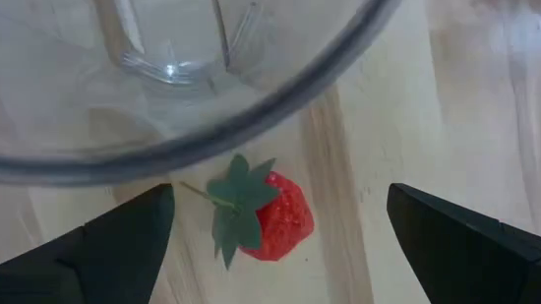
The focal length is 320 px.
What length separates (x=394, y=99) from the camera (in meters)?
0.138

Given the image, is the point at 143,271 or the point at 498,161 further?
the point at 498,161

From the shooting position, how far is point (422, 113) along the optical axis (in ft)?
0.462

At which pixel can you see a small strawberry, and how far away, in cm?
[262,216], 12.5 cm

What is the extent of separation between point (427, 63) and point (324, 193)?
7.1cm

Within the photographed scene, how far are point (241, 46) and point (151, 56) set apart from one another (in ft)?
0.116

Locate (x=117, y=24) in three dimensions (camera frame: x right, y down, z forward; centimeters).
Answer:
(-5.9, -4.9, 11.9)

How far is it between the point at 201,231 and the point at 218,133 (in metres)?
0.042

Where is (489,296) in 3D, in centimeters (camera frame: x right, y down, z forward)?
(5.0, 3.3, 7.5)

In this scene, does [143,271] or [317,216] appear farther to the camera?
[317,216]

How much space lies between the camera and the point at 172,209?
103mm

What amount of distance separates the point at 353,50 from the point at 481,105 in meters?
0.064

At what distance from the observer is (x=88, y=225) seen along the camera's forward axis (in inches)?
2.81

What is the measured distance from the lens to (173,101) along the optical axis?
126mm

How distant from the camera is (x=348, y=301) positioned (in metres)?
0.148

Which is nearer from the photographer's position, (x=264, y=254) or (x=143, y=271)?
(x=143, y=271)

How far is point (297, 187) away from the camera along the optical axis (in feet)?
0.448

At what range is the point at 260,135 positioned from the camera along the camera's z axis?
0.435 feet
